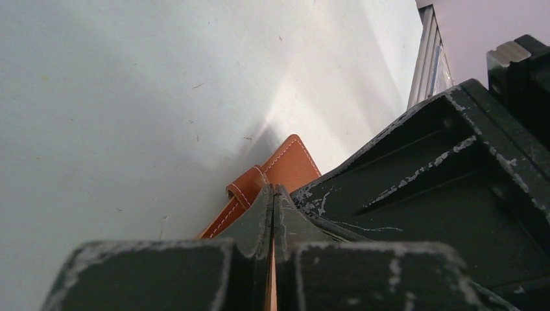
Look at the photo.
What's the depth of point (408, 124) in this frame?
~10.5 cm
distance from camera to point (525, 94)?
~8.2 cm
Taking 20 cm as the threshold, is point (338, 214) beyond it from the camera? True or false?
false
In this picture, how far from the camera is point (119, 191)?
~11.2 cm
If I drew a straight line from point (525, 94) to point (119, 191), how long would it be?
~14.5 cm
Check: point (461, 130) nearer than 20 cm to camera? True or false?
true
